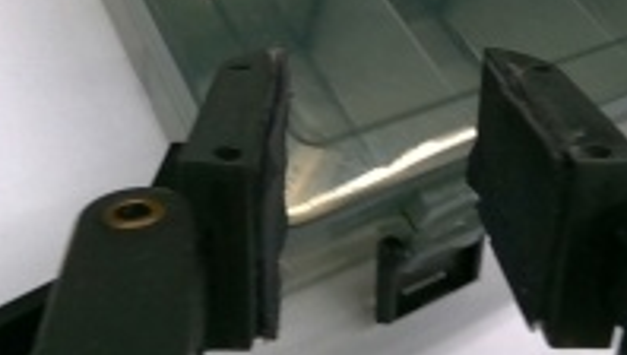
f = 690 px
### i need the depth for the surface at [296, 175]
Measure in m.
Approximately 0.123 m.

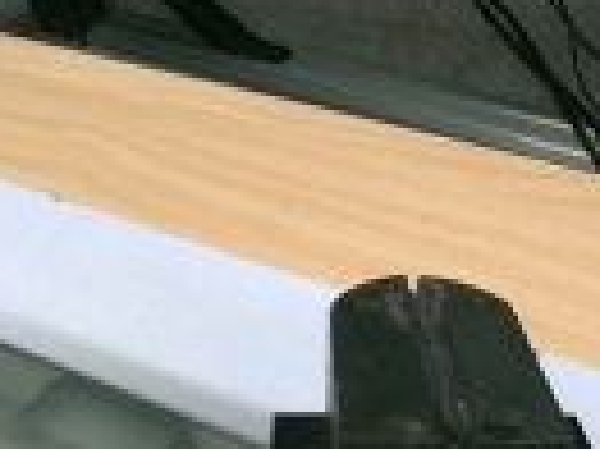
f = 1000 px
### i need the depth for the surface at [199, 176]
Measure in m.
Approximately 0.422 m.

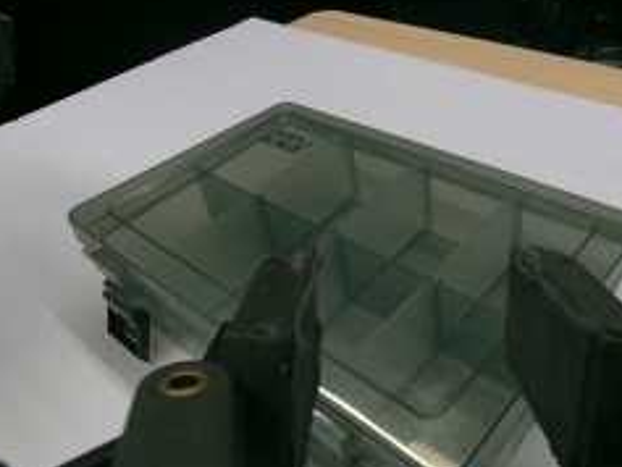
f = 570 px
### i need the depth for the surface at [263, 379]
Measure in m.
Approximately 0.076 m.

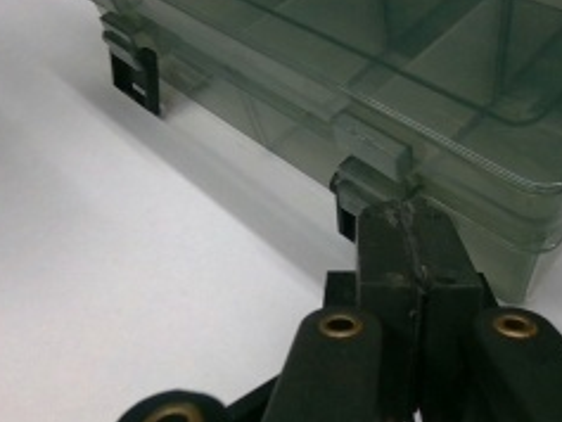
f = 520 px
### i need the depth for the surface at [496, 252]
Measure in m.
Approximately 0.106 m.

